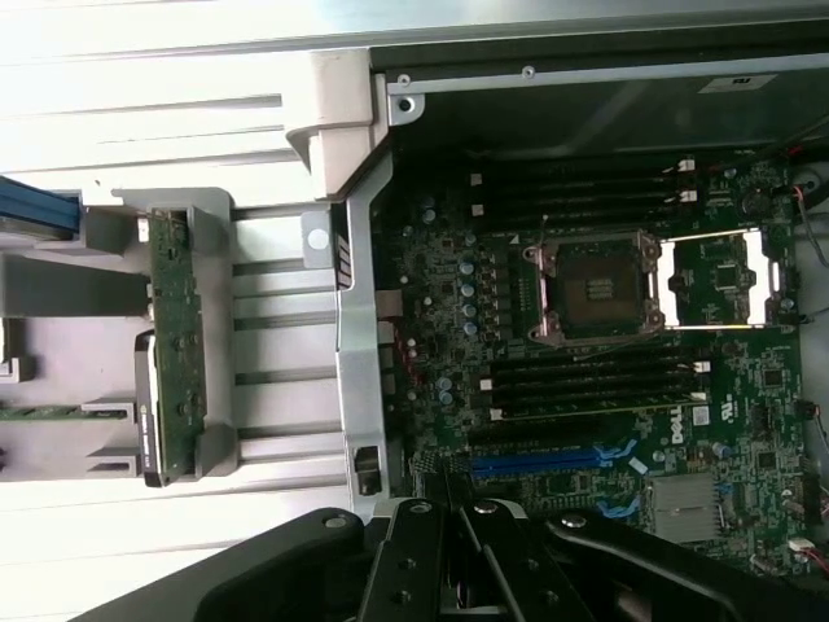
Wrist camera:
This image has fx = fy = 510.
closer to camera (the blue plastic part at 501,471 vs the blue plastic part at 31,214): blue plastic part at 31,214
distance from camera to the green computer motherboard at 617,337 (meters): 0.352
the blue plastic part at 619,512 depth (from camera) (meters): 0.355
